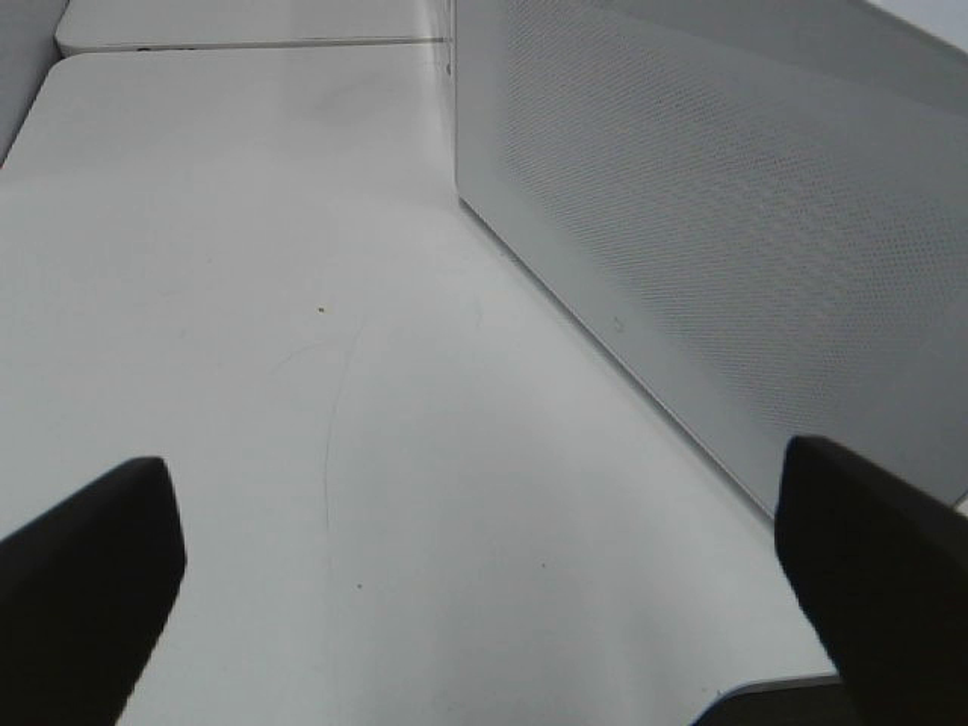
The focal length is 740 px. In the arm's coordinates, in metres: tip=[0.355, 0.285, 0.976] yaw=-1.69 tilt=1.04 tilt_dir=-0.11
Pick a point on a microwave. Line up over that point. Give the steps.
Microwave: at (728, 227)
Where the gripper would land: below the image
Offset right in the image ≈ 0.105 m
Offset up in the image ≈ 0.182 m
Image right, in the arm's axes = (cos(yaw), sin(yaw)) = (cos(-1.69), sin(-1.69)) = (-0.119, -0.993)
Image up, in the arm's axes = (-sin(yaw), cos(yaw)) = (0.993, -0.119)
Move = offset right × image right + offset up × image up = 0.105 × (-0.119, -0.993) + 0.182 × (0.993, -0.119) = (0.168, -0.126) m
New position = tip + move = (0.355, 0.285) + (0.168, -0.126) = (0.523, 0.159) m
Distance to move = √(0.168² + (-0.126)²) = 0.210 m
Already lined up (within 0.02 m)? 0.210 ≥ 0.02, so no
